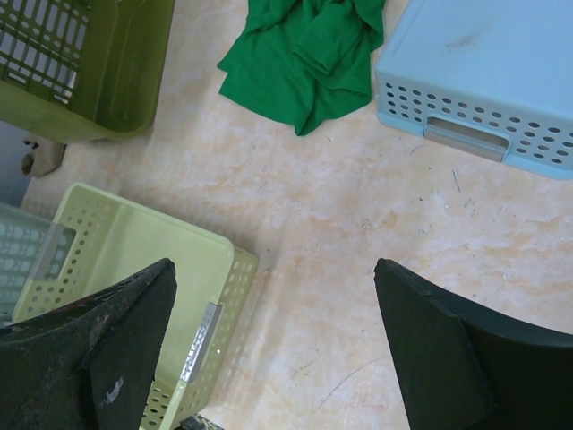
How far away does pixel column 297, row 44 sit from the point where this was shot? Approximately 16.3 in.
Need the closer of pixel column 72, row 80 and pixel column 429, row 386 to the camera. Pixel column 429, row 386.
Order pixel column 92, row 182 and pixel column 359, row 31 by distance to the camera: which is closest? Pixel column 359, row 31.
